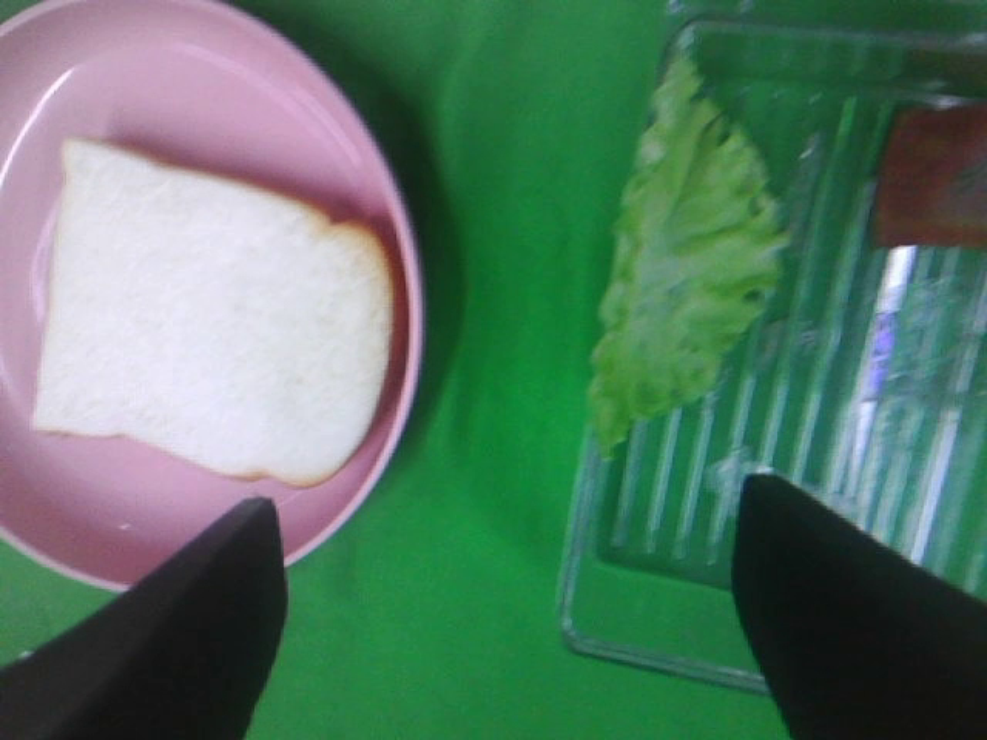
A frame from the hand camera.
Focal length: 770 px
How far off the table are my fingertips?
approx. 6.2in
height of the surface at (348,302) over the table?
approx. 1.1in
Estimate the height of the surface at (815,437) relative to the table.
approx. 0.0in
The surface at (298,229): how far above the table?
approx. 1.0in
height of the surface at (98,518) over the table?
approx. 0.7in
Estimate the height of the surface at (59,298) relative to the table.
approx. 1.2in
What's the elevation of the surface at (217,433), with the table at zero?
approx. 1.2in
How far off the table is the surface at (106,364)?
approx. 1.2in
